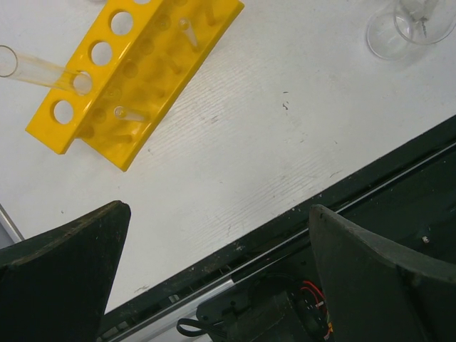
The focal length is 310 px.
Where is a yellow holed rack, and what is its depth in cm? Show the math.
Location: (161, 53)
Endpoints: (87, 33), (176, 97)
Size in pixels = sqrt((176 - 87)^2 + (97 - 33)^2) = 110 px
True size ≈ 11.3 cm
Depth = focal length * true size / size in pixels = 310 * 11.3 / 110 = 31.8 cm
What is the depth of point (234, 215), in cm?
37.6
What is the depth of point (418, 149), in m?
0.360
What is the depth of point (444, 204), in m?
0.361
